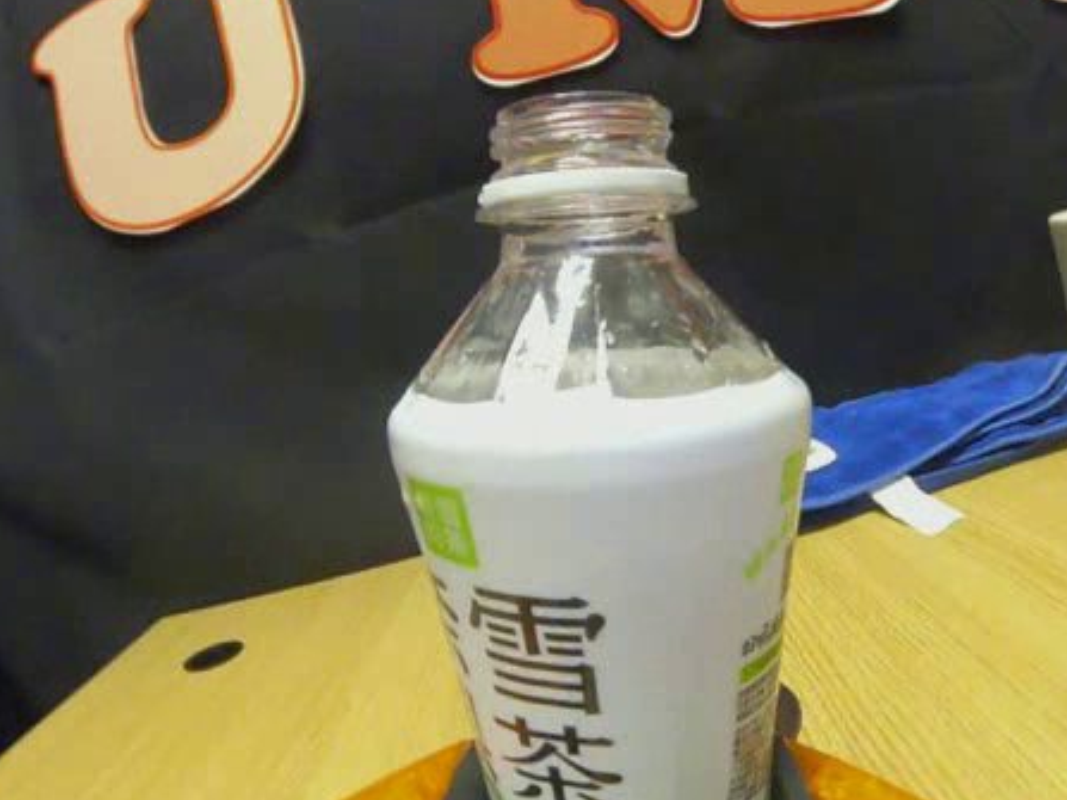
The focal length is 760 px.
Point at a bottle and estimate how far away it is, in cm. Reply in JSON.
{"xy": [600, 414], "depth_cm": 8.0}
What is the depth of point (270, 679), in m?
0.413
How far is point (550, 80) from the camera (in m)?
0.504
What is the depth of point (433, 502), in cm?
8.7
